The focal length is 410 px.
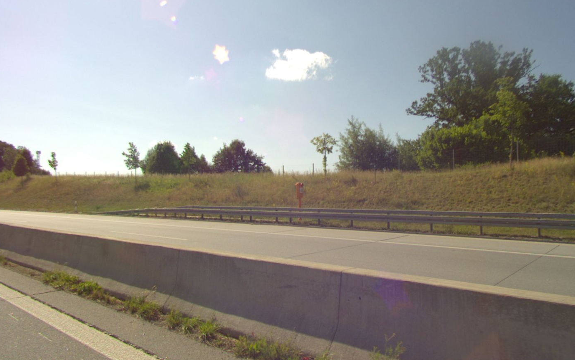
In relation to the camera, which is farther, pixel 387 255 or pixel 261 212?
pixel 261 212

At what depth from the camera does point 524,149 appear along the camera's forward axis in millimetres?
43247

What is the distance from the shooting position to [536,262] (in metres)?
9.49

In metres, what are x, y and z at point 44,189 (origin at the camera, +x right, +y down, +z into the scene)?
(-38.27, 1.43, 64.73)

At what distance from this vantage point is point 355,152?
5620cm

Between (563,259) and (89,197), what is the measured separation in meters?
51.5

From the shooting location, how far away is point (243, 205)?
30.0m

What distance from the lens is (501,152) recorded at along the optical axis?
40580 millimetres

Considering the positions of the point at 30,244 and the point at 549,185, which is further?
the point at 549,185

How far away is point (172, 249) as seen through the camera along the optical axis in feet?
41.9

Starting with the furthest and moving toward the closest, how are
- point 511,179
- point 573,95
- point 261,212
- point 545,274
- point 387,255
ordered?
point 573,95
point 261,212
point 511,179
point 387,255
point 545,274

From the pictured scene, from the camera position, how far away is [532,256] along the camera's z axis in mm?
10310

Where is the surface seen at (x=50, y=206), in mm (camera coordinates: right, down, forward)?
(-30761, 3313, 53371)

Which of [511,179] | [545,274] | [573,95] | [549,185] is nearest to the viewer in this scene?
[545,274]

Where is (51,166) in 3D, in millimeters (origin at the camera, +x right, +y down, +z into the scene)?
(-39796, -2188, 69497)

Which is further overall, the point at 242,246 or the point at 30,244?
the point at 242,246

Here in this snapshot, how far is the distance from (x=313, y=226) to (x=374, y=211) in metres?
3.64

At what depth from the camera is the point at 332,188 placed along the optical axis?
27475mm

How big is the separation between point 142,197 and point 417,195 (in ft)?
96.8

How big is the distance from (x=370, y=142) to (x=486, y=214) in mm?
41131

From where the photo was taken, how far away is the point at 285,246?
13117mm

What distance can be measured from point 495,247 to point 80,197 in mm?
51481

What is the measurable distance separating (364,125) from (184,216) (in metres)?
35.7
